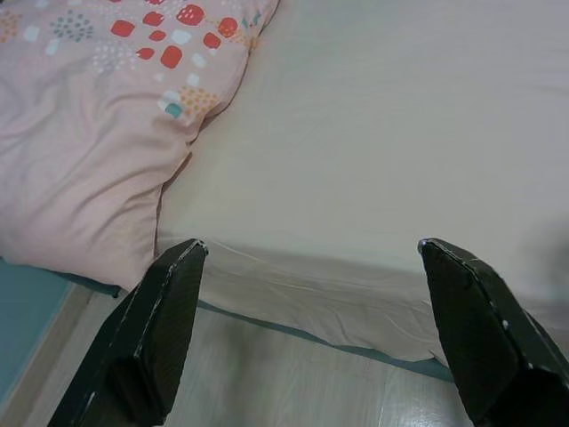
Query: Pixel (146,304): more than 5 centimetres from the lens or not? True or false?
Result: True.
Query: Pixel (44,201): more than 20 centimetres from the lens or not? True or false?
Result: True.
Query: Pixel (53,324): more than 200 centimetres from the lens or not? True or false?
Result: False.
Query: Pixel (157,237): more than 110 centimetres from the lens or not? True or false?
Result: False.
